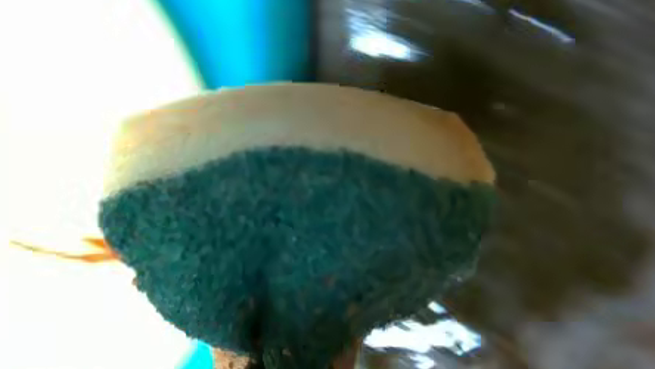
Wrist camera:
For my depth test, please say which of point <550, 356> and the sponge near <292, 239> is the farther object. point <550, 356>
Which object has the greater depth, point <546, 18> or point <46, 352>? point <46, 352>
In three-dimensional space, how far apart are point <353, 219> and the sponge near <292, 239>, in m? No need to be exact. 0.01 m
